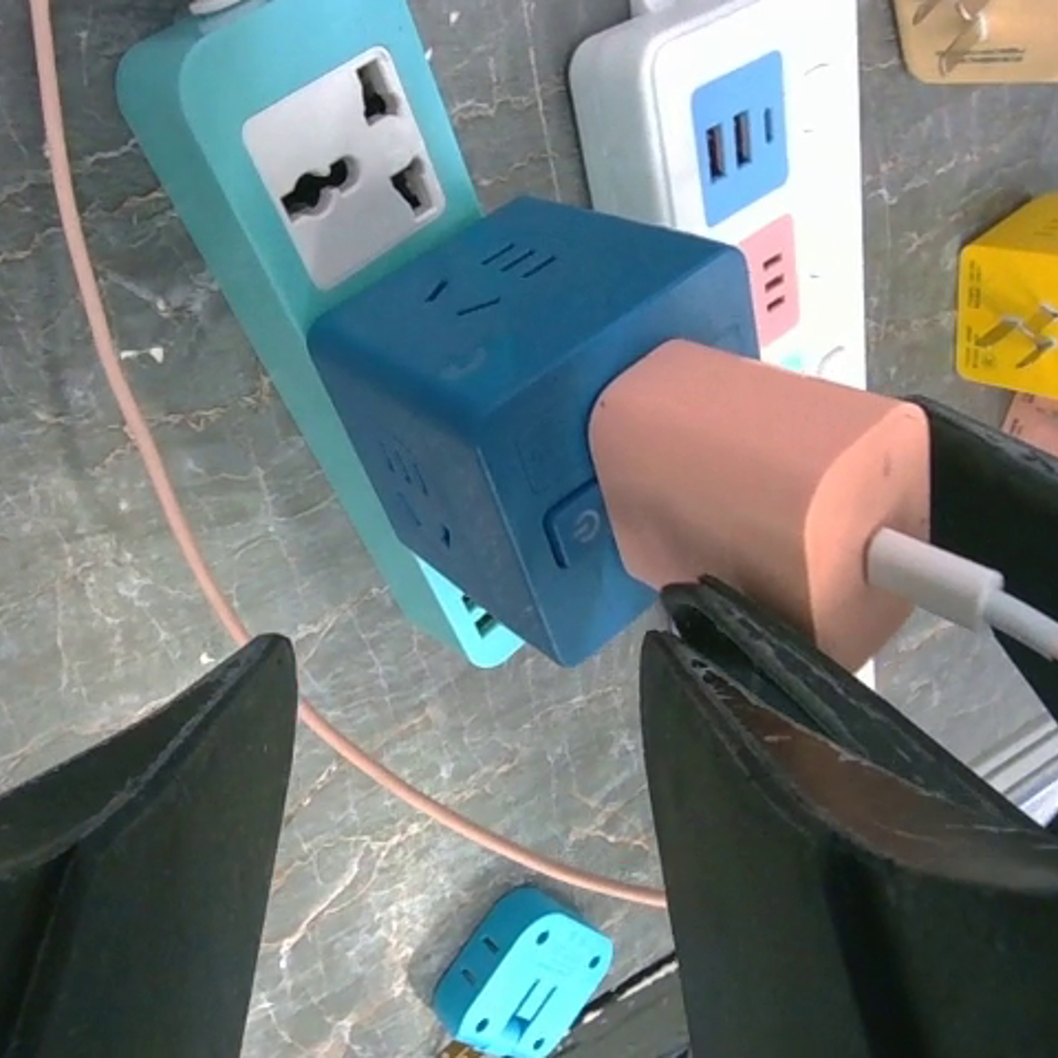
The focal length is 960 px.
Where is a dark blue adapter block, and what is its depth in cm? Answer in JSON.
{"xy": [470, 353], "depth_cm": 15.2}
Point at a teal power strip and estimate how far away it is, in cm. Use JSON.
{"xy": [276, 93], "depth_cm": 16.5}
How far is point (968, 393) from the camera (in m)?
0.417
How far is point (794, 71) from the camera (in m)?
0.240
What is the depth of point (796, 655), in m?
0.127
